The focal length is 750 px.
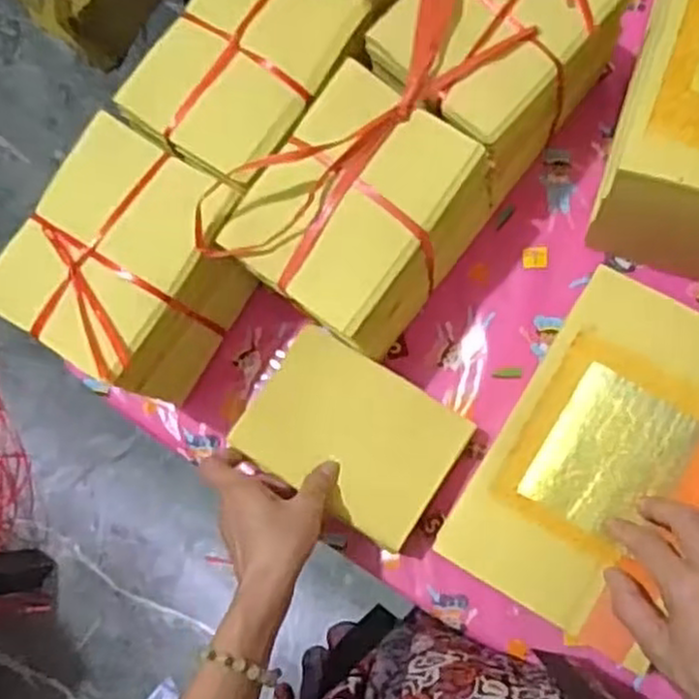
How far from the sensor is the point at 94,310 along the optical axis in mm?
534

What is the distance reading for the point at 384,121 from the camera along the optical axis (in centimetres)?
53.7

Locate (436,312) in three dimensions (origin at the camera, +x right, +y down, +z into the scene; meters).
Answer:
(0.076, -0.032, 0.648)

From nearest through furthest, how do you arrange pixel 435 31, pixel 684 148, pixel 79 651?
pixel 684 148, pixel 435 31, pixel 79 651

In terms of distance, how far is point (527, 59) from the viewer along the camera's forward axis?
1.768ft

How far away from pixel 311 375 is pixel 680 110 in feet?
1.068

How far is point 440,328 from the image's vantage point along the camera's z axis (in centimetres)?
64.3

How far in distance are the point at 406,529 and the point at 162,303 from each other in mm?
243

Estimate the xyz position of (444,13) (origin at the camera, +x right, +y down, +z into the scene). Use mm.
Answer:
(69, -238, 546)

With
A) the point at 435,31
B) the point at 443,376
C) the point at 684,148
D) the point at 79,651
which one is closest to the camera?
the point at 684,148

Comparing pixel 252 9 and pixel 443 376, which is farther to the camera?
pixel 443 376

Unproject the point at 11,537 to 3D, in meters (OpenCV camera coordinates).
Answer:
(-0.622, 0.351, 1.432)

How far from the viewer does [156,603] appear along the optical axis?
1.398 m

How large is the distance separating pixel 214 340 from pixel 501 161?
0.283m

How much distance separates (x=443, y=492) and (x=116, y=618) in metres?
1.021

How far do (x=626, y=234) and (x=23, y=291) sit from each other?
0.418 metres

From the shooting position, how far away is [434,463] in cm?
58.0

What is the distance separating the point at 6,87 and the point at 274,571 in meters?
1.453

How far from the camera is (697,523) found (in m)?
0.426

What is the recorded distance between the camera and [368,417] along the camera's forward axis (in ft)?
1.948

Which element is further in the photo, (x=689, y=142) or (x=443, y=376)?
(x=443, y=376)

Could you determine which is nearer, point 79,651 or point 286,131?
point 286,131

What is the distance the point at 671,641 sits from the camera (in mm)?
401
